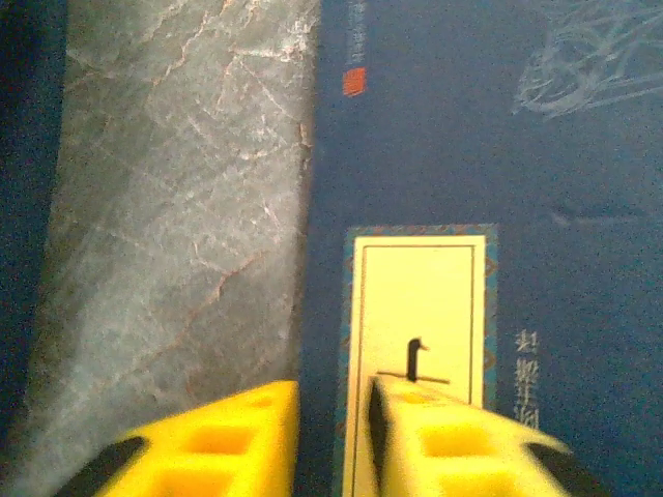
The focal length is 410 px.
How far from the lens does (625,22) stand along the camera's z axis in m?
0.096

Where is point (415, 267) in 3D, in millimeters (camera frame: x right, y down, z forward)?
(22, 4, 98)

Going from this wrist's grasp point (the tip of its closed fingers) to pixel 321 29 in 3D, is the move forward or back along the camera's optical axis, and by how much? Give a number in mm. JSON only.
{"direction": "forward", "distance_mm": 23}

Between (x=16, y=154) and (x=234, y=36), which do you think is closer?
(x=16, y=154)

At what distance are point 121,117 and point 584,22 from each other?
0.117 metres

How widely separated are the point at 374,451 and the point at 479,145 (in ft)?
0.248

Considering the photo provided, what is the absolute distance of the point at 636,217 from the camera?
91 millimetres

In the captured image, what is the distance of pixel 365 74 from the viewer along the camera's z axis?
11.1cm

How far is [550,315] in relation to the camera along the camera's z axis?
0.300 ft

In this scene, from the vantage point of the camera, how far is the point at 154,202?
0.336 feet

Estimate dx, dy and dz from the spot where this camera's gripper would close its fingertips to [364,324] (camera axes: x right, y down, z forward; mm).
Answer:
(8, -17, 3)

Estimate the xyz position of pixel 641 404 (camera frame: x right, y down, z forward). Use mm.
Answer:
(64, 31, 82)

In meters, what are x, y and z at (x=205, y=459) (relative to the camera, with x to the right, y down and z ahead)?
(-0.018, 0.031, 0.060)

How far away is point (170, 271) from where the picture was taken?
0.331ft

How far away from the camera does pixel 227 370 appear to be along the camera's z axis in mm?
101

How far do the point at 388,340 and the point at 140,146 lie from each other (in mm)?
78

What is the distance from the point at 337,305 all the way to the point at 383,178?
3.4 cm

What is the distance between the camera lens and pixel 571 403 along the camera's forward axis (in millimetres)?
86

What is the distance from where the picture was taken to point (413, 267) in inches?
3.87

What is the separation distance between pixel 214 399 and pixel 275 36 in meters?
0.100

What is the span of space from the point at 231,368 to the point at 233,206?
4.1cm

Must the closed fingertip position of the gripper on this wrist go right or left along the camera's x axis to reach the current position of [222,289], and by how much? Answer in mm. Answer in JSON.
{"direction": "left", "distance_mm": 28}

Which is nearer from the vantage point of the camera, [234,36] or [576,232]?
[576,232]

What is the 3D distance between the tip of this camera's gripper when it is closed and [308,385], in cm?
0.7
